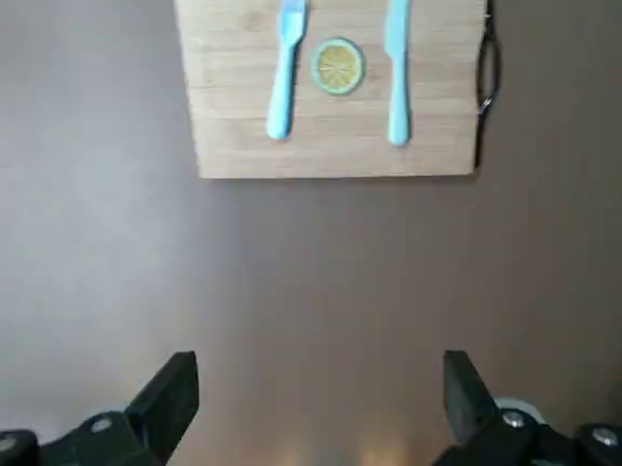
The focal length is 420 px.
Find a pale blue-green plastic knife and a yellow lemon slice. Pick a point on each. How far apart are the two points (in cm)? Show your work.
Pale blue-green plastic knife: pixel (400, 7), depth ≈ 44.9 cm
Yellow lemon slice: pixel (337, 58), depth ≈ 46.6 cm
Offset across the image ≈ 8.5 cm
Depth offset = 46.6 - 44.9 = 1.7 cm
Distance = √(offset across the image² + depth offset²) = √(8.5² + 1.7²) = 8.7 cm
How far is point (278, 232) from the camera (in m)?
0.551
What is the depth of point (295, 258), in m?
0.562
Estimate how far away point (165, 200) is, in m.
0.541
